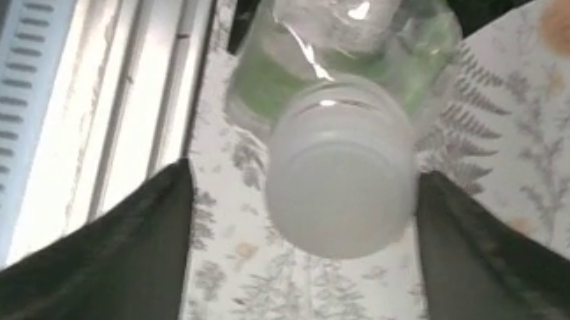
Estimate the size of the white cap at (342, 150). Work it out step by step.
True size ≈ 3.7 cm
Edge pixels: (342, 85), (342, 257)
Size in pixels = 257 - 85 = 172 px
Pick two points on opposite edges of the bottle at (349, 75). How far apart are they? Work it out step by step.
True size ≈ 5.7 cm
Edge pixels: (243, 44), (442, 102)
Size in pixels = sqrt((442 - 243)^2 + (102 - 44)^2) = 207 px
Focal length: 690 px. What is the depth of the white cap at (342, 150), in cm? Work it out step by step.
Distance = focal length * true size / size in pixels = 690 * 3.7 / 172 = 14.8 cm
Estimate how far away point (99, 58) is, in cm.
45.4
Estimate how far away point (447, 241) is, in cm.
11.6
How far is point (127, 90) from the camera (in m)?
0.450
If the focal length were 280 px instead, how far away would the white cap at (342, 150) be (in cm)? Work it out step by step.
Distance = focal length * true size / size in pixels = 280 * 3.7 / 172 = 6.0 cm
